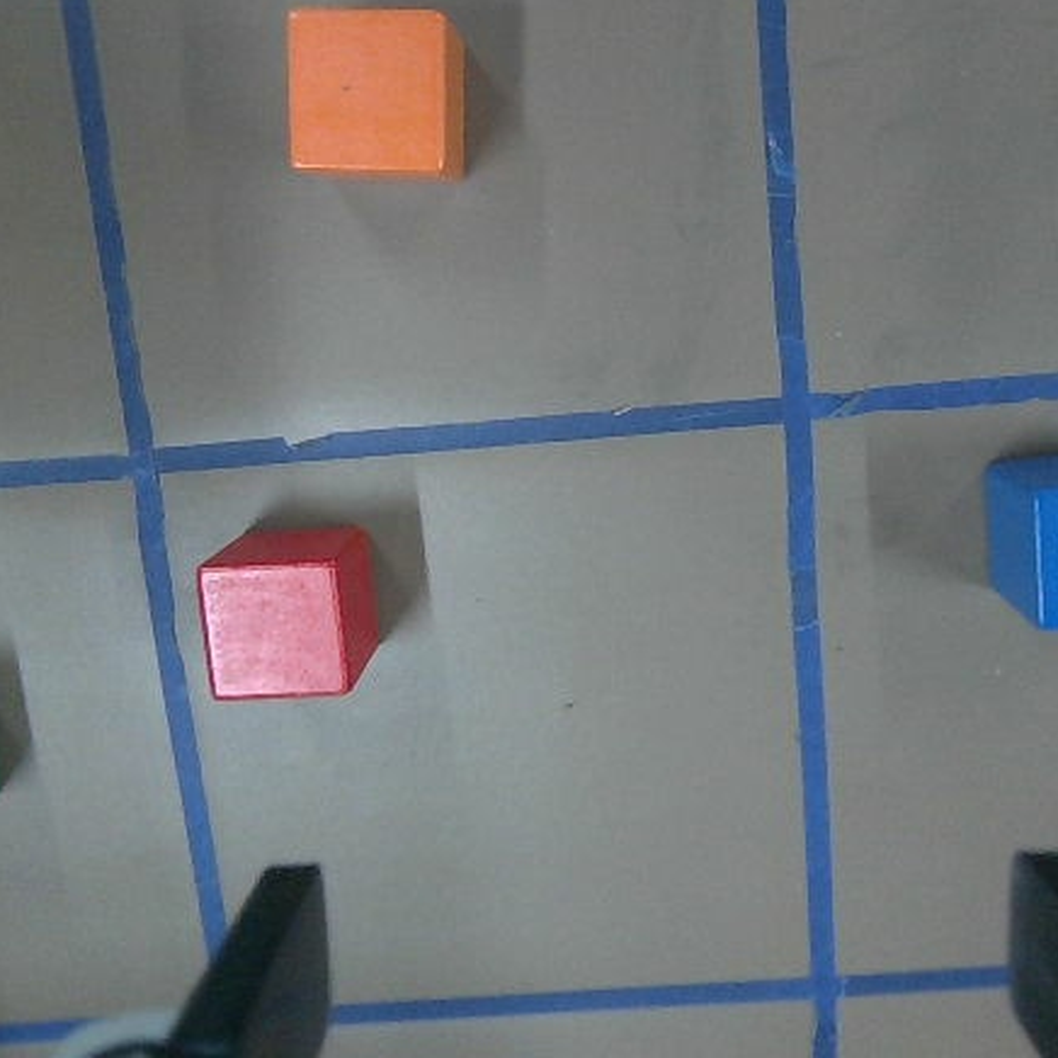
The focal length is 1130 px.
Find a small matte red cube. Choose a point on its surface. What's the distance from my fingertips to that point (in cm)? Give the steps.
Where the fingertips would meet: at (660, 882), depth ≈ 16.0 cm
Small matte red cube: at (289, 603), depth ≈ 38.2 cm
Forward = object depth - fingertip depth = 38.2 - 16.0 = 22.2 cm
Right of the fingertips ≈ -10.9 cm
Down from the fingertips ≈ -1.5 cm
Distance = sqrt(forward^2 + right^2 + down^2) = sqrt(22.2^2 + (-10.9)^2 + (-1.5)^2) = 24.8 cm
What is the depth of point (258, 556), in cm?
39.4
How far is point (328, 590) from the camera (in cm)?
38.1
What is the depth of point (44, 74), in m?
0.40
